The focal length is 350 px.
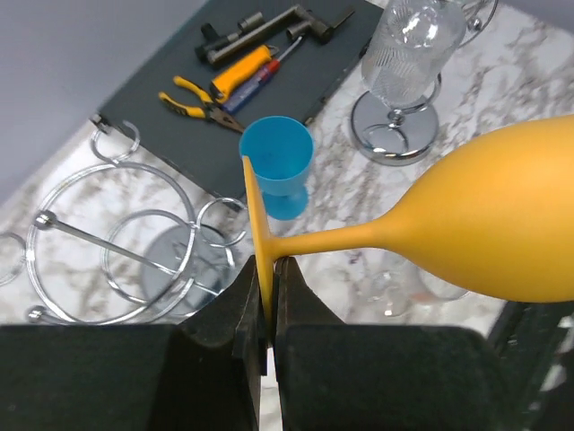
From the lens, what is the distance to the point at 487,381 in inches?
1.22

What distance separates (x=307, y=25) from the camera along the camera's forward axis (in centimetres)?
58.3

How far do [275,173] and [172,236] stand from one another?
0.181 metres

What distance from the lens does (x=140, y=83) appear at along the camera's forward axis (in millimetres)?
586

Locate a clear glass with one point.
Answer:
[408, 49]

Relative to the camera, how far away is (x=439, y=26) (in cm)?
26.8

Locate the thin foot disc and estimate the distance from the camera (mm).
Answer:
(256, 215), 119 mm

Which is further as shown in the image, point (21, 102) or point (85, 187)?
point (85, 187)

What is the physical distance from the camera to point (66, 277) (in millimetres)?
534

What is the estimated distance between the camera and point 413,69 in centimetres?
29.4

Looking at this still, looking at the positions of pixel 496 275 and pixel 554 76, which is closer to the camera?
pixel 496 275

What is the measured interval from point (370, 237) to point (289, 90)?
48.1 cm

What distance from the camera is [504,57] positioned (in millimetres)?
628

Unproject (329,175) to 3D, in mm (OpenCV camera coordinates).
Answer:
(64, -72, 570)

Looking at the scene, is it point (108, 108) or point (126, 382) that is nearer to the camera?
point (126, 382)

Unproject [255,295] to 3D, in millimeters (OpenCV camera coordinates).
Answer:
(-10, 21, 98)

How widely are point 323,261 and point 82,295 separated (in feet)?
1.196

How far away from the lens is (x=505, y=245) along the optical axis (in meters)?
0.123

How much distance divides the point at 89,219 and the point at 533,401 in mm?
694
